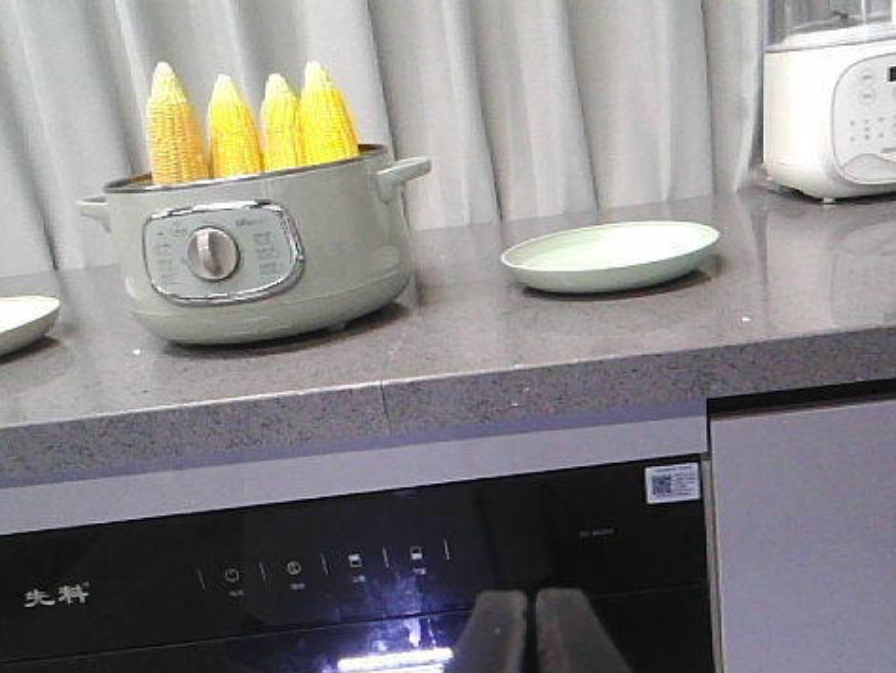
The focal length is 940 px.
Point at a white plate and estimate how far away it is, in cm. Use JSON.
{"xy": [580, 254], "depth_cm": 93.5}
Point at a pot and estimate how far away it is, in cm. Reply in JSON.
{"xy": [294, 251], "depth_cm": 72.9}
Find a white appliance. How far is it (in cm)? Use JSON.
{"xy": [866, 80], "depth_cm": 99.1}
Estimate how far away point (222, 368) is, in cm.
73.6
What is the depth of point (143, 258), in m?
0.742
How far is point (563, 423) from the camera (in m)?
0.677
